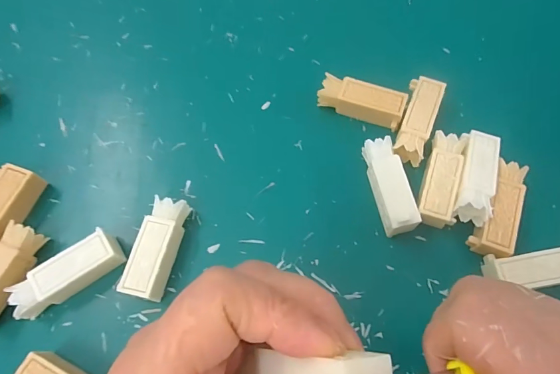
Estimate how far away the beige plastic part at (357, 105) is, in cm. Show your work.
Endpoints: (317, 91), (402, 118)
True size ≈ 6.4 cm
Apparent size = √((402 − 317)² + (118 − 91)²) = 89 px
Focal length ≈ 380 px
Distance from the camera = focal length × true size ÷ apparent size = 380 × 6.4 ÷ 89 = 27.3 cm
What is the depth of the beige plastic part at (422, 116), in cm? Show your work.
Endpoints: (430, 78), (403, 162)
True size ≈ 6.3 cm
Apparent size = √((430 − 403)² + (162 − 78)²) = 88 px
Distance from the camera = focal length × true size ÷ apparent size = 380 × 6.3 ÷ 88 = 27.2 cm
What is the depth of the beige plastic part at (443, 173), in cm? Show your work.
Endpoints: (452, 133), (437, 228)
True size ≈ 6.3 cm
Apparent size = √((452 − 437)² + (228 − 133)²) = 96 px
Distance from the camera = focal length × true size ÷ apparent size = 380 × 6.3 ÷ 96 = 24.9 cm
